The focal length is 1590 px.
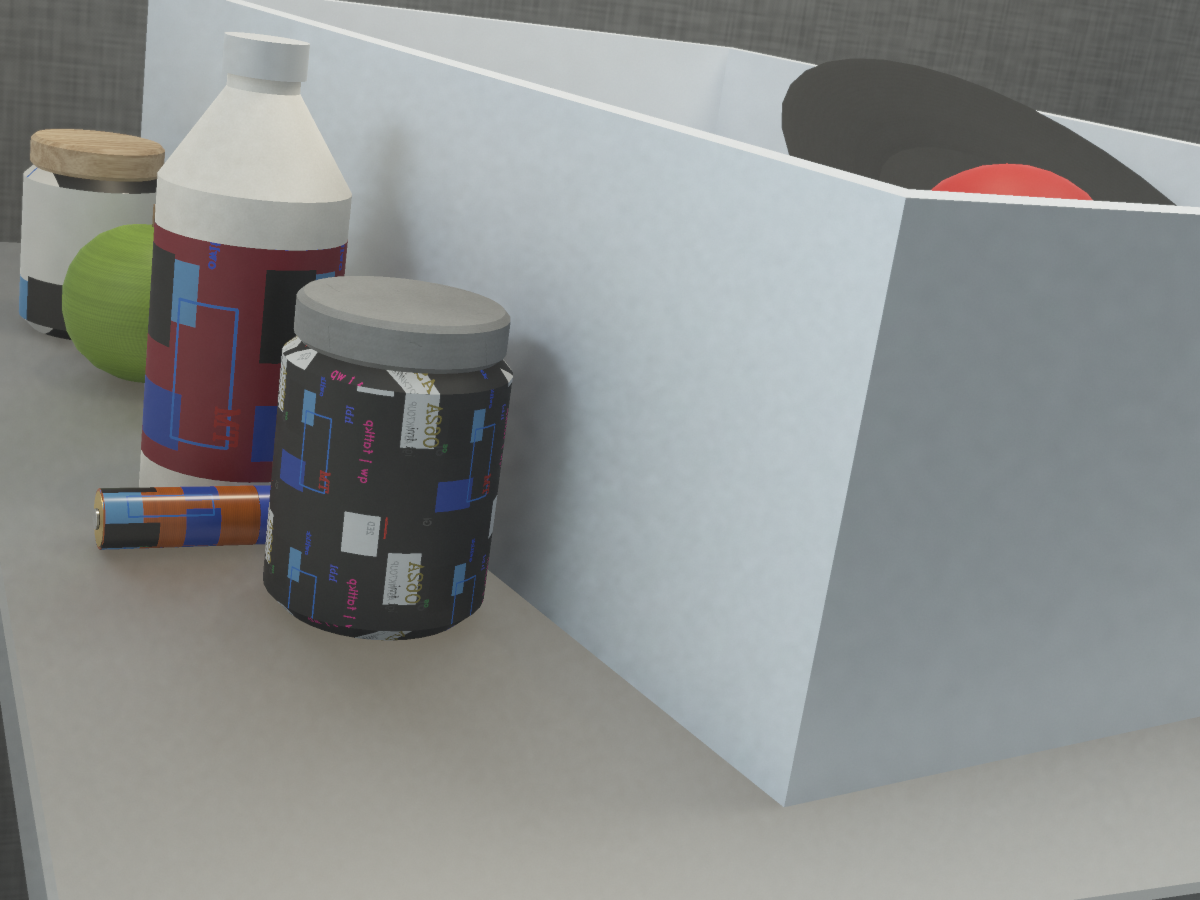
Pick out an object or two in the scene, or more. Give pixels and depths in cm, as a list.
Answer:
- bottle (236, 268): 55.5 cm
- battery (180, 516): 54.1 cm

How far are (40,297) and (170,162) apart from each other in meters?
0.241

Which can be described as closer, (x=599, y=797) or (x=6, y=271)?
(x=599, y=797)

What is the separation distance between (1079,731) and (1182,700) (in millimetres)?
50

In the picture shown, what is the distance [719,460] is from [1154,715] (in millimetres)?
184

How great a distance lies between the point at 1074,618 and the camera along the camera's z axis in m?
0.482

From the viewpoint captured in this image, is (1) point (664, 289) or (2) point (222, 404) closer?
(1) point (664, 289)

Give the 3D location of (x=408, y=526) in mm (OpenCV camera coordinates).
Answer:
(-59, 24, 487)

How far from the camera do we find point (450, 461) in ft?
1.596

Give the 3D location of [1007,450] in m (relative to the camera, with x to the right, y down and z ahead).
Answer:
(0.113, 0.000, 0.440)

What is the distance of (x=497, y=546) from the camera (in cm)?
56.7

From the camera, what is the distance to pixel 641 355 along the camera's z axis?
486 millimetres

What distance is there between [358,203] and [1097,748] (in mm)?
355

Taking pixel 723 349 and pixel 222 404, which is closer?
pixel 723 349

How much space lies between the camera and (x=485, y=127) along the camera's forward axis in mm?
560

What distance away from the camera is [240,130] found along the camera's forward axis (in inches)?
21.82

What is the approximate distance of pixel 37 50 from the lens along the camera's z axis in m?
1.072

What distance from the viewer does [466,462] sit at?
491 millimetres
